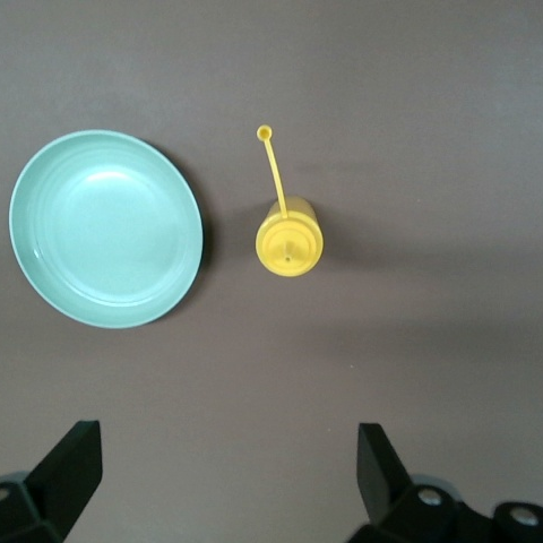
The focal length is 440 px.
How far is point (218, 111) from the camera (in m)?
0.424
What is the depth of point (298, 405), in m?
0.495
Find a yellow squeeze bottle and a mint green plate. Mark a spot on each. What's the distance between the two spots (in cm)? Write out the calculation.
Yellow squeeze bottle: pixel (289, 240), depth ≈ 29.7 cm
Mint green plate: pixel (105, 225), depth ≈ 45.5 cm
Offset in the image plane ≈ 18.3 cm
Depth offset = 45.5 - 29.7 = 15.8 cm
Straight-line distance = √(offset in the image plane² + depth offset²) = √(18.3² + 15.8²) = 24.2 cm
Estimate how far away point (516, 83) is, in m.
0.398
